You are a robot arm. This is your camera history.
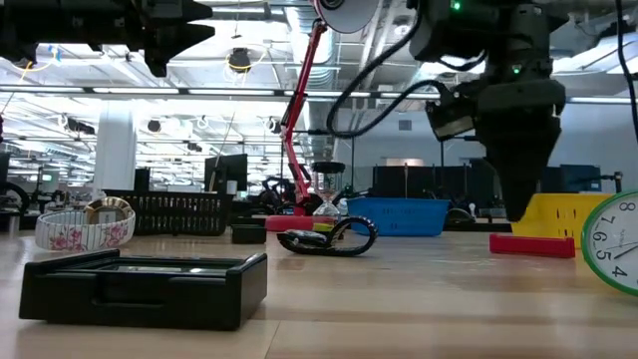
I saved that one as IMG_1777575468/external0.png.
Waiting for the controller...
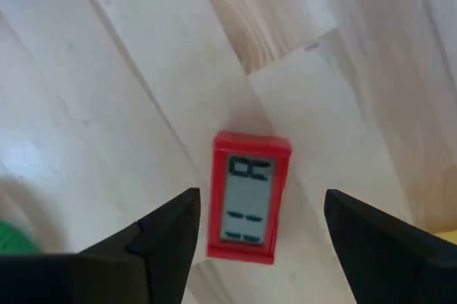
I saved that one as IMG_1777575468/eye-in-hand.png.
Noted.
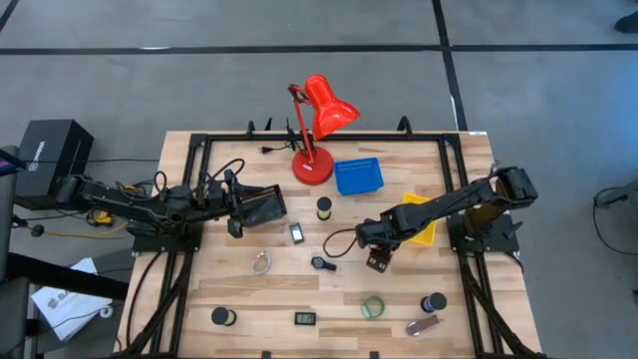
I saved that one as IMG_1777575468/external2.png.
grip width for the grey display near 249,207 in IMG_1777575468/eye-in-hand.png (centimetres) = 2
